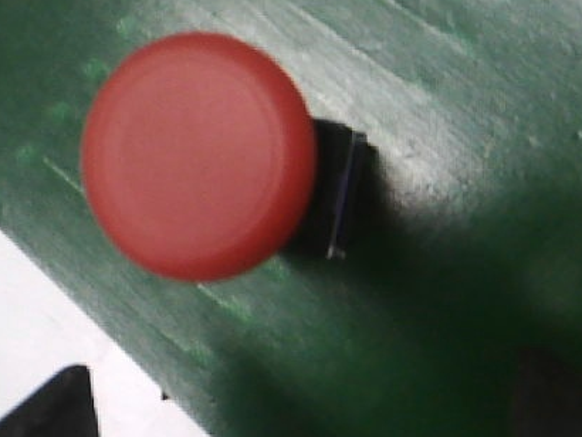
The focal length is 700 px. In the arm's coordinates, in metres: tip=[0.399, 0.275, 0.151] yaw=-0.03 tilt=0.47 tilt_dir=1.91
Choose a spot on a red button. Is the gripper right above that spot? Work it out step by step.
Red button: at (199, 138)
Spot straight below the gripper: (357, 365)
Offset right in the image ≈ -0.009 m
Offset up in the image ≈ 0.041 m
Image right, in the arm's axes = (cos(yaw), sin(yaw)) = (cos(-0.03), sin(-0.03)) = (1.000, -0.030)
Image up, in the arm's axes = (-sin(yaw), cos(yaw)) = (0.030, 1.000)
Move = offset right · image right + offset up · image up = -0.009 · (1.000, -0.030) + 0.041 · (0.030, 1.000) = (-0.008, 0.041) m
Target = tip + move = (0.399, 0.275) + (-0.008, 0.041) = (0.391, 0.316) m
Length of the move = √((-0.008)² + 0.041²) = 0.042 m
Lined up (within 0.02 m)? 0.042 ≥ 0.02, so no
